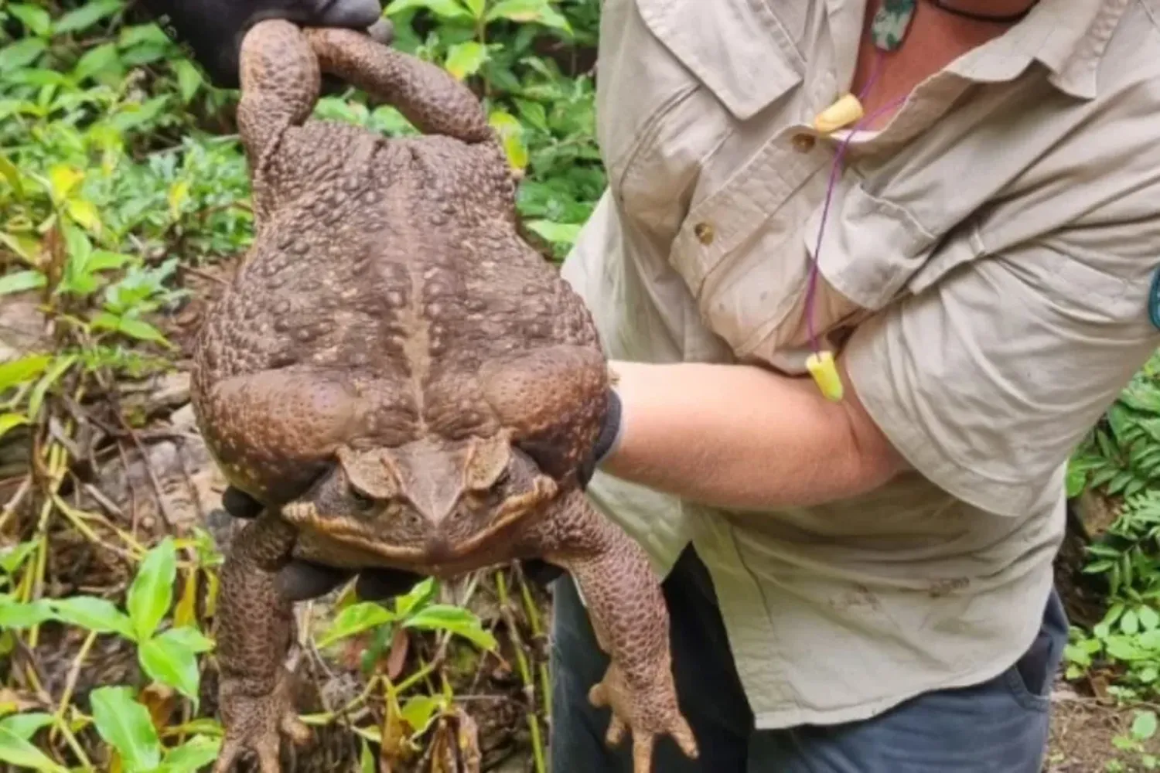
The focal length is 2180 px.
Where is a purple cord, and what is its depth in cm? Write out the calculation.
Position in the image: (828, 197)
Endpoints: (810, 345), (879, 51)
Size in the image = √((879 - 810)² + (345 - 51)²) = 302 px
Real size ≈ 20.0 cm
Depth = focal length · real size / size in the image = 2180 · 20.0 / 302 = 144.4 cm
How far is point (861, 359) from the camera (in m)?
1.454
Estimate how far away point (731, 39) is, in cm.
145.3
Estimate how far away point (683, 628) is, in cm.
171.0
